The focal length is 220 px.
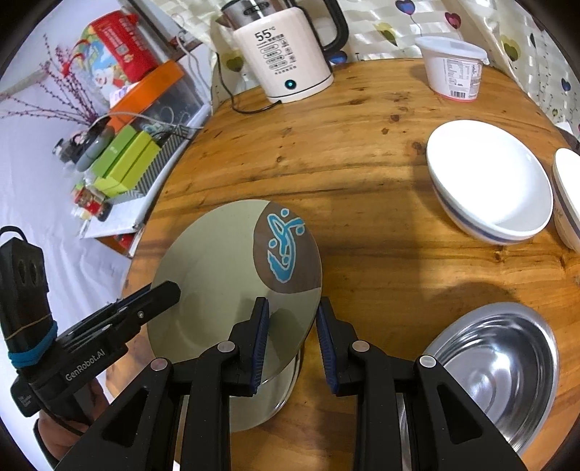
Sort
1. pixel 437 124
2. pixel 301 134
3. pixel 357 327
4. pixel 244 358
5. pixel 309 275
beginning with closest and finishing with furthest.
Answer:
pixel 244 358, pixel 309 275, pixel 357 327, pixel 437 124, pixel 301 134

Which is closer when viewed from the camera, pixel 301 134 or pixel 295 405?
pixel 295 405

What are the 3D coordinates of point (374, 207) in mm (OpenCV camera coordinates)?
(78, -36, 193)

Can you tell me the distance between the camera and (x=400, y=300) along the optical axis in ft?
0.491

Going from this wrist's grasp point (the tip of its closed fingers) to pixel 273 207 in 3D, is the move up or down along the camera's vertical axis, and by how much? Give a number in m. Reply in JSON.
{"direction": "up", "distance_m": 0.065}

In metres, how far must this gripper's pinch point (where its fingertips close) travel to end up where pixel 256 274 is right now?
0.034

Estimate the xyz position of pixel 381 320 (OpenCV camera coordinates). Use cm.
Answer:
(6.8, 5.5, 14.9)

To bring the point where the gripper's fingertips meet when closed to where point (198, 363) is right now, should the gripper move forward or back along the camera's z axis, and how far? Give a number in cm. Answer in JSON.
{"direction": "back", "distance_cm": 6.3}

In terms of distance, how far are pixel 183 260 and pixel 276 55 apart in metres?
0.350

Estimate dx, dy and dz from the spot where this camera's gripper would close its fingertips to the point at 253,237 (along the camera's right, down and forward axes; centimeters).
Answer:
(-2.7, -4.3, 3.1)

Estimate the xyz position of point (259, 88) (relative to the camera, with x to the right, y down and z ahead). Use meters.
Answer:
(-0.076, -0.402, 0.463)

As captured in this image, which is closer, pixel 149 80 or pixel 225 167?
pixel 225 167

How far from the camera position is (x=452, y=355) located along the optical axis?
99mm

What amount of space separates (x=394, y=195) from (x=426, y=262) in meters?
0.072

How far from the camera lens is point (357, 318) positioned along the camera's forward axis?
0.516ft

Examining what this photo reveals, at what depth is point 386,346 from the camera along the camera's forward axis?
13.9cm

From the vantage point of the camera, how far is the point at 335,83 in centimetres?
33.7

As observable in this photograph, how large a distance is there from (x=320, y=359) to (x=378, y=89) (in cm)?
38.9

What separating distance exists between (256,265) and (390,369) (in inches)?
4.28

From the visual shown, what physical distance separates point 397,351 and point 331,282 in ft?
0.254

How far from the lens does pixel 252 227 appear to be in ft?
0.536

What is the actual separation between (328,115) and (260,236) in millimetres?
241

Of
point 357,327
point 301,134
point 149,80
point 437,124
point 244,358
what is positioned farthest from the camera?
point 149,80

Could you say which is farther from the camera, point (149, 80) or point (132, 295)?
point (149, 80)

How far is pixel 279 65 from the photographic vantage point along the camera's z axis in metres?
0.287

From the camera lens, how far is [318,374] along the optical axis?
0.148m

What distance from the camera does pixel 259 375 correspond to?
0.075 m
